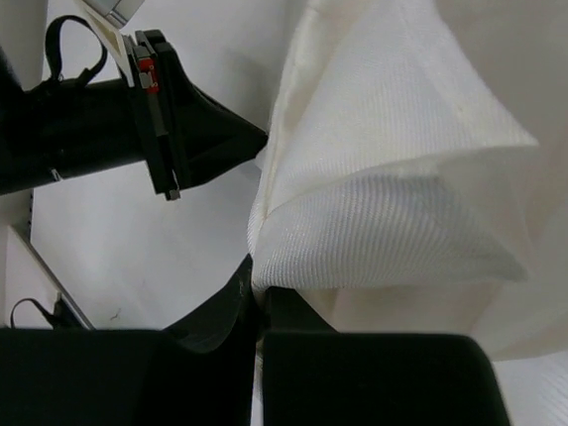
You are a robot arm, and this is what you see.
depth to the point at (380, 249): 0.106 meters
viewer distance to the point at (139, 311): 0.512 meters
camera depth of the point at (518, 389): 0.251 meters
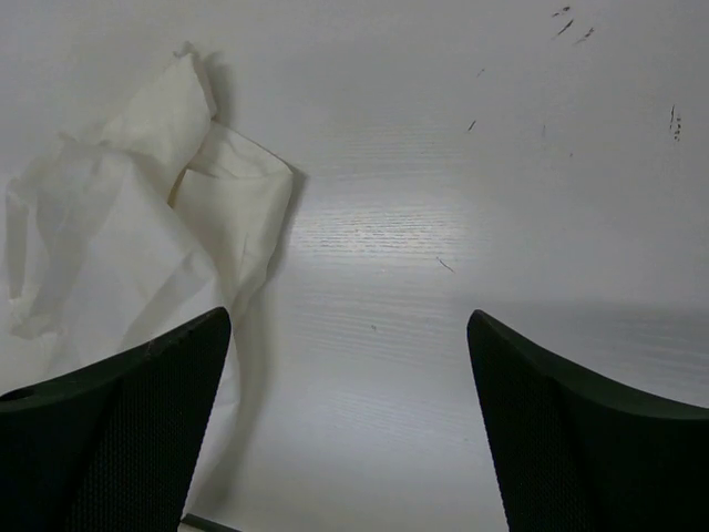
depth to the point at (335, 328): 0.342 meters
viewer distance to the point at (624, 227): 0.263 meters
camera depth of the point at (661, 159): 0.254 meters
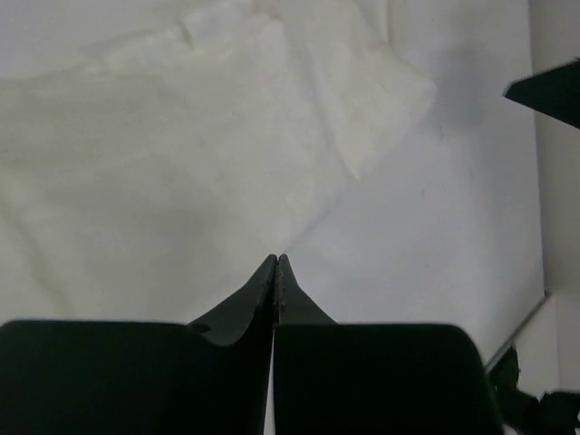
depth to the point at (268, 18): 0.304 meters
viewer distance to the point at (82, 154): 0.232 meters
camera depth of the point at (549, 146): 0.644 meters
